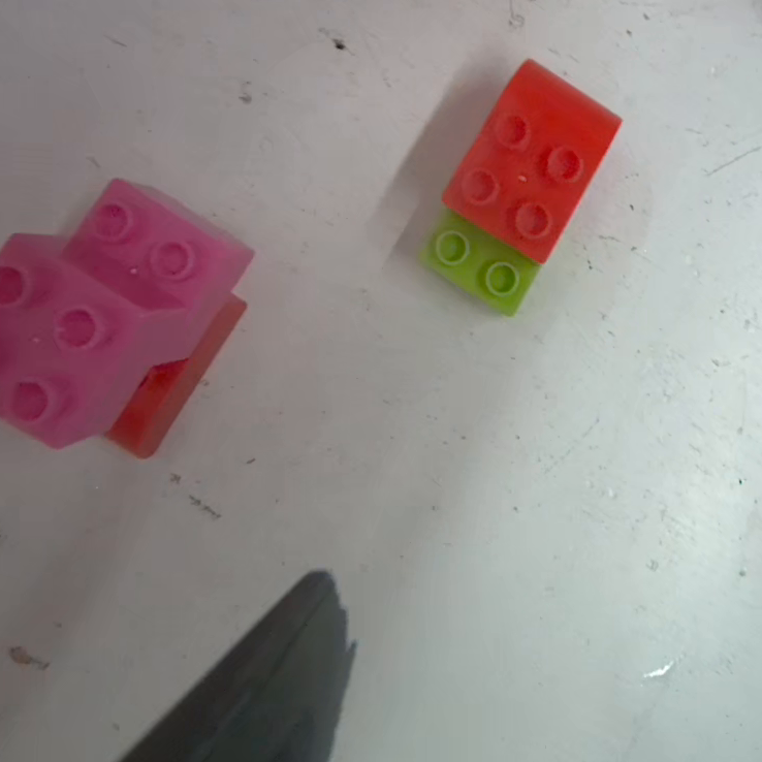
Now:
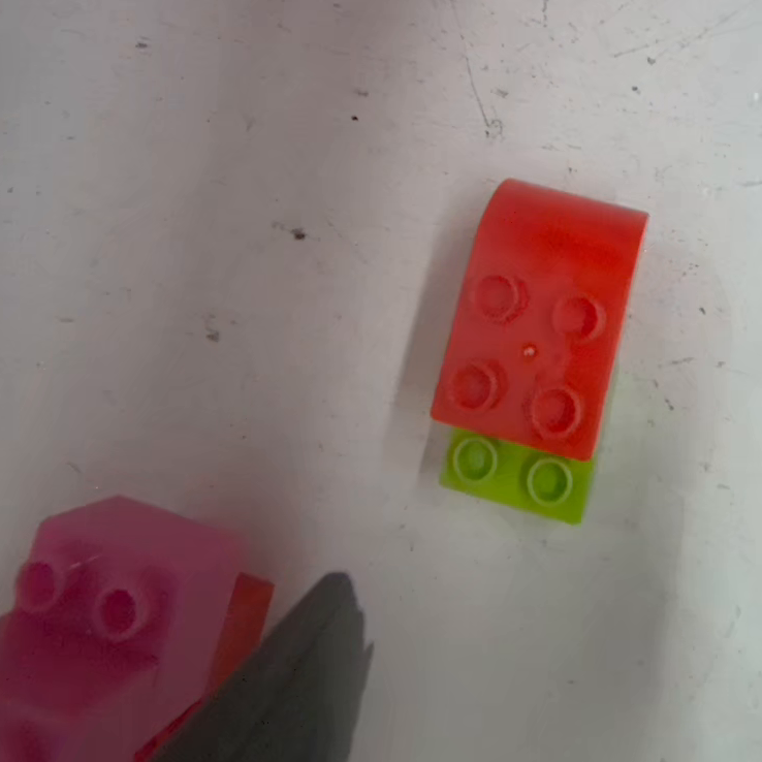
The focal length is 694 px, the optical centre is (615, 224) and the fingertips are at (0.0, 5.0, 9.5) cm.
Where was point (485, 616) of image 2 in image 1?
[410, 373]
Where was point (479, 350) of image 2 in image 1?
[491, 163]
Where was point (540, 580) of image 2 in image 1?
[460, 360]
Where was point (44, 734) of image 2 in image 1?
[118, 314]
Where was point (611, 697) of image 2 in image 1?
[490, 455]
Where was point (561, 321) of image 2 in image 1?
[552, 164]
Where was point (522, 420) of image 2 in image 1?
[506, 220]
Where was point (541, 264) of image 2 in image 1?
[547, 122]
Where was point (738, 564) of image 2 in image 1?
[606, 388]
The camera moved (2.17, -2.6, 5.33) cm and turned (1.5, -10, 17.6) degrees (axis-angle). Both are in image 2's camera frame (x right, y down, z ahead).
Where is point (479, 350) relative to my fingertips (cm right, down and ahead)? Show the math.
Same point in image 1: (491, 163)
Lens distortion: small, but non-square pixels can throw off triangulation
Depth by eye ~ 13.4 cm
Right of the camera = (x - centre x) * depth / focal length = (479 - 615) * 13.4 / 694 = -2.6 cm
Down from the camera = (y - centre y) * depth / focal length = (350 - 224) * 13.4 / 694 = 2.4 cm
From the fingertips = (right, down, depth) - fingertips = (-2.6, 2.4, 13.4) - (0.0, 5.0, 9.5) = (-2.6, -2.6, 3.9) cm
Between the fingers? no
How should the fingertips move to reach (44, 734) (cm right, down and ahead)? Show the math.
Same point in image 1: (118, 314)
Lens distortion: small, but non-square pixels can throw off triangulation
Depth by eye ~ 10.9 cm
Right of the camera ~ -9.0 cm
Down from the camera ~ 7.5 cm
From the fingertips = (right, down, depth) - fingertips = (-9.0, 7.5, 10.9) - (0.0, 5.0, 9.5) = (-9.0, 2.5, 1.4) cm
Between the fingers? no
